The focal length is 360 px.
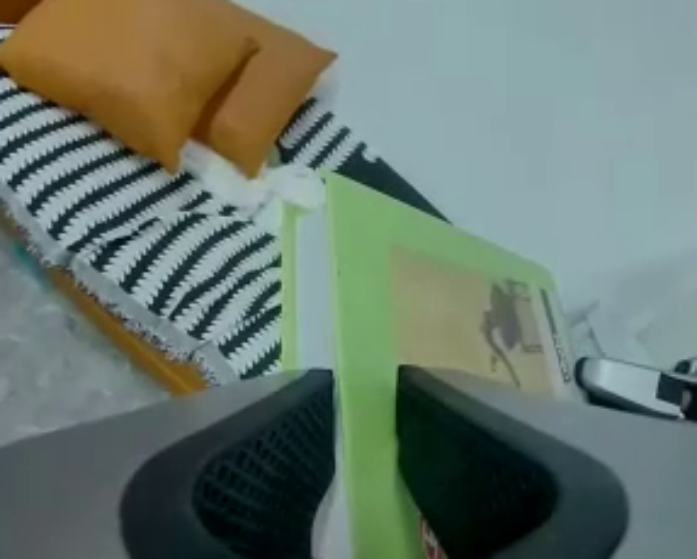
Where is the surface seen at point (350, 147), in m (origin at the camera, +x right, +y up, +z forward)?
(0.005, 0.379, 1.007)

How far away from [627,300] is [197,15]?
1.582 metres

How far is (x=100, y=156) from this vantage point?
694 millimetres

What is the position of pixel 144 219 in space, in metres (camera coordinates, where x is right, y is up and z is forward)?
(-0.427, 0.109, 0.711)

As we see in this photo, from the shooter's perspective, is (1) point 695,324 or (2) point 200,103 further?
(1) point 695,324

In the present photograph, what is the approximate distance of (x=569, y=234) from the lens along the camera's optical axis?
1.055m

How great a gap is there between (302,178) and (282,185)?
0.065 meters

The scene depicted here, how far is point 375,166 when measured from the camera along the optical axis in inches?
40.53

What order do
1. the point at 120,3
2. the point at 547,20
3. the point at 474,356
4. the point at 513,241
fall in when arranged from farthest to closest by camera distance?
1. the point at 513,241
2. the point at 547,20
3. the point at 120,3
4. the point at 474,356

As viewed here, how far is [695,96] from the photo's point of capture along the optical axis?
0.741 metres

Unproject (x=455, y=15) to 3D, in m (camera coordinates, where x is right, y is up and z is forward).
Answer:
(0.294, 0.705, 0.804)

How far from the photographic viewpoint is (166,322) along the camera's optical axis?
64.7cm

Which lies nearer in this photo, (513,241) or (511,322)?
(511,322)

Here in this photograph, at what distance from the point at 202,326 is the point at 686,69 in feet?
4.674

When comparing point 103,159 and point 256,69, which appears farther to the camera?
point 256,69

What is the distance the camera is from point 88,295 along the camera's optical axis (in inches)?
24.25

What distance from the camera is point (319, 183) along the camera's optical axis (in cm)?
102.2

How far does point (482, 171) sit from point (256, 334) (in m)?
0.769

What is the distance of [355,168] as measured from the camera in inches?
40.17

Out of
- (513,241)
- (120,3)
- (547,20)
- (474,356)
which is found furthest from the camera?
(513,241)

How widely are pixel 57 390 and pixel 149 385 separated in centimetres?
22.2

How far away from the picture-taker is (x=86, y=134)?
0.688 metres

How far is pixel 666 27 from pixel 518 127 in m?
0.552
